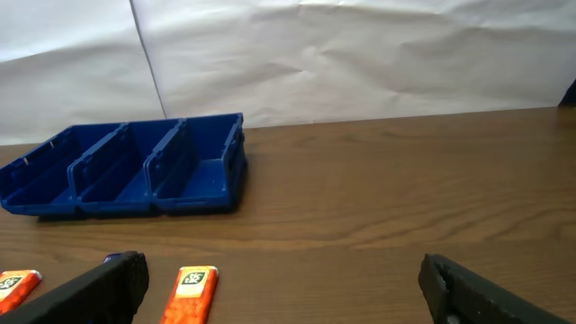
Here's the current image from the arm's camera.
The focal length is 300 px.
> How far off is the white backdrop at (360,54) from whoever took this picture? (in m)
Approximately 0.53m.
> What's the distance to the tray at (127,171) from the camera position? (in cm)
46cm.
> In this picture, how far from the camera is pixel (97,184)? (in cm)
Looks like 40cm.
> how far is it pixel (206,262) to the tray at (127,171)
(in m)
Around 0.24m, point to point.
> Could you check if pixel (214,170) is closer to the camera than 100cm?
yes
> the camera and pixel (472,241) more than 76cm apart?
no
